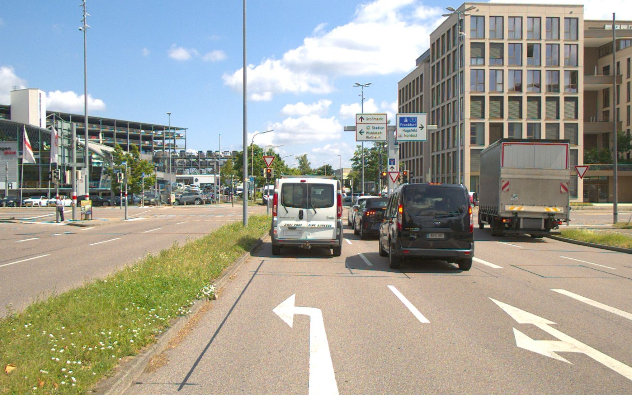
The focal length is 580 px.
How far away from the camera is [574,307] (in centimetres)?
848

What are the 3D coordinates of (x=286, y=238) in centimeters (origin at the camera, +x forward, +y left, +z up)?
(1473, 76, -99)

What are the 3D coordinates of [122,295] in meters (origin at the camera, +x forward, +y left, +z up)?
(7.44, 2.49, -1.20)

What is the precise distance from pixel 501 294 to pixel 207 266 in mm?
5290

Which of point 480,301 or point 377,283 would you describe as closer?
point 480,301

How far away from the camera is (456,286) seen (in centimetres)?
1021

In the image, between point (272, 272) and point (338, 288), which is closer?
point (338, 288)

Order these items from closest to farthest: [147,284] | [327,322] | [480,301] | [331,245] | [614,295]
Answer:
[327,322]
[147,284]
[480,301]
[614,295]
[331,245]

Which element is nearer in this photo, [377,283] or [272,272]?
[377,283]

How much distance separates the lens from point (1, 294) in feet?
30.3

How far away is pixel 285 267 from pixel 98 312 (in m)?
6.31

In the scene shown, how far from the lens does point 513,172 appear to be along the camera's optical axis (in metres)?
22.2

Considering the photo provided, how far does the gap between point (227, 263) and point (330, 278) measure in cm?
205

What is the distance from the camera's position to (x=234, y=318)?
7267mm

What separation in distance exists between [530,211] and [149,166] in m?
52.0

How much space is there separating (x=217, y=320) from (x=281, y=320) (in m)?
0.79

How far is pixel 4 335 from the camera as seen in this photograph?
545cm

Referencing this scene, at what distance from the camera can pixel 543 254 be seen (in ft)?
55.1

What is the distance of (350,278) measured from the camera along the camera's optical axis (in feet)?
36.3

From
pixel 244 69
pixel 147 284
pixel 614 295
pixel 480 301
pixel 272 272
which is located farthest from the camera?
pixel 244 69

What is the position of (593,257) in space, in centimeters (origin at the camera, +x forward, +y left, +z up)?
(1587, -758, -157)

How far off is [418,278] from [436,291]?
1495mm

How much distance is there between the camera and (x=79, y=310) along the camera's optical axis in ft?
21.7
